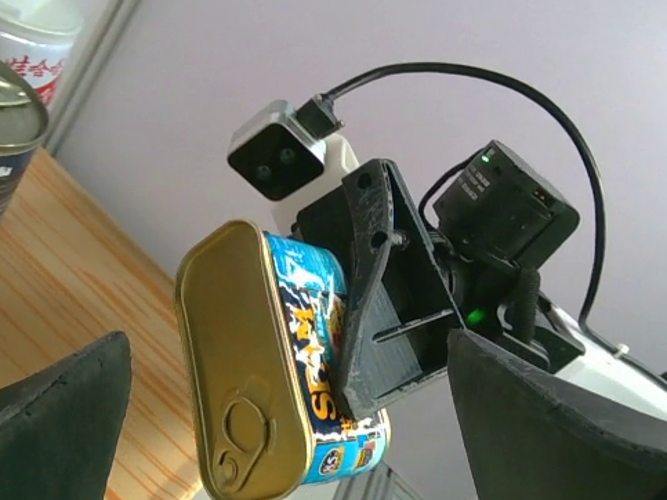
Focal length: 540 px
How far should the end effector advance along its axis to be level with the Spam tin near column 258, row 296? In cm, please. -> Around 3.6 cm to go.
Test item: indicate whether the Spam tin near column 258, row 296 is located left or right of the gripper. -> Confirmed: left.
